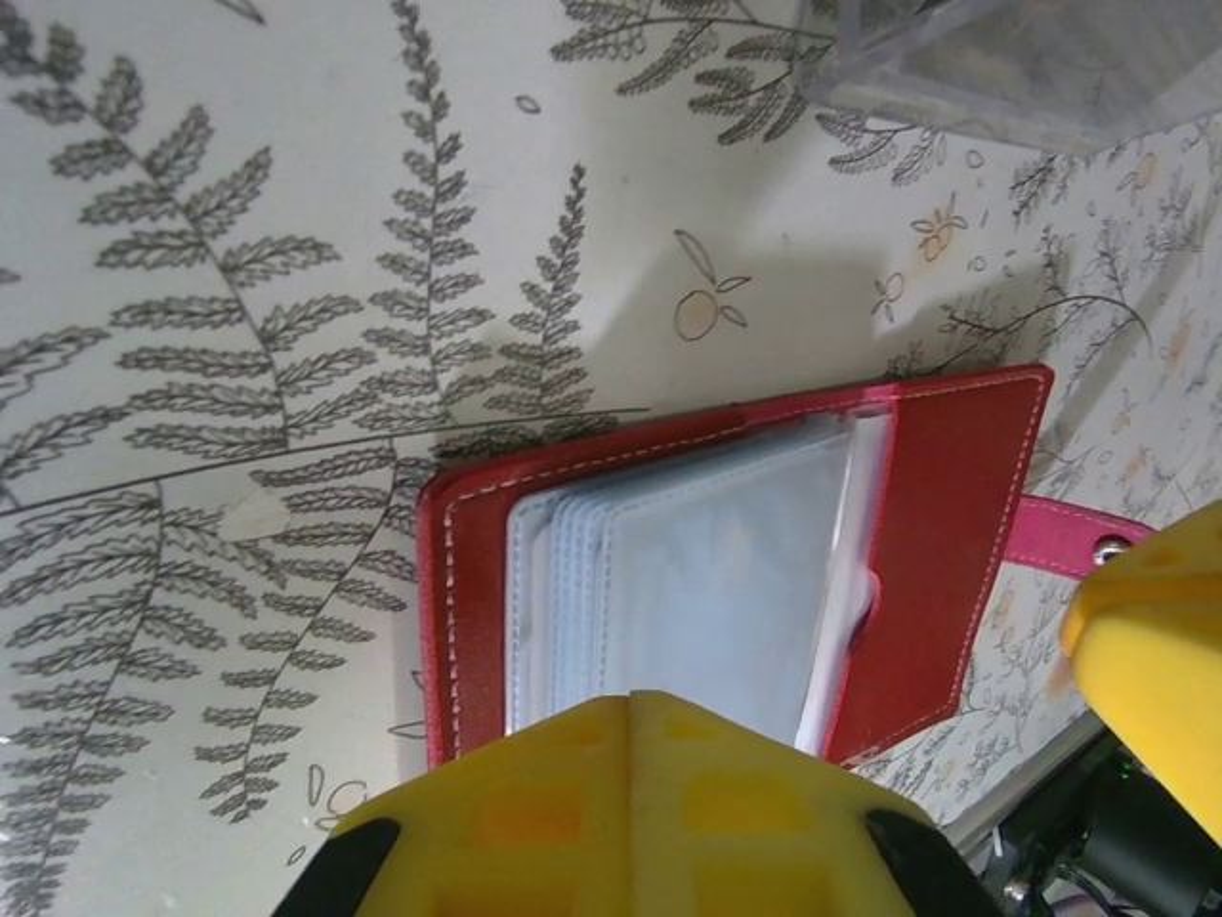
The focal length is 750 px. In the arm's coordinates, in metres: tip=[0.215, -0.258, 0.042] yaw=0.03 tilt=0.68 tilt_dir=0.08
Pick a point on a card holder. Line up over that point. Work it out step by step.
Card holder: at (944, 514)
Where the gripper would land: (554, 663)
Gap right in the image ≈ 0.109 m
Gap up in the image ≈ -0.014 m (as if seen from straight overhead; perspective puts the point's pixel above the landing spot)
Image right, in the arm's axes = (cos(yaw), sin(yaw)) = (cos(0.03), sin(0.03)) = (1.000, 0.030)
Image up, in the arm's axes = (-sin(yaw), cos(yaw)) = (-0.030, 1.000)
Move = gap right × image right + gap up × image up = 0.109 × (1.000, 0.030) + (-0.014) × (-0.030, 1.000) = (0.109, -0.011) m
Goal = tip + move = (0.215, -0.258) + (0.109, -0.011) = (0.324, -0.269) m
Length of the move = √(0.109² + (-0.011)²) = 0.110 m
Lined up before the move (within 0.02 m)? 0.110 ≥ 0.02, so no
